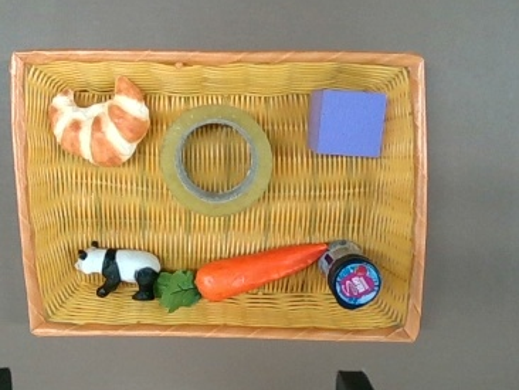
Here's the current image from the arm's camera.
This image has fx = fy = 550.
Based on the photo, the length of the basket at x=363, y=200 is estimated at 399 mm.
The estimated depth of the tape at x=209, y=203 from the camera is 562 mm.
In reality, the basket at x=363, y=200 is 279 mm wide.
The breadth of the tape at x=209, y=203 is about 109 mm.
The photo places the basket at x=363, y=200 at a depth of 590 mm.
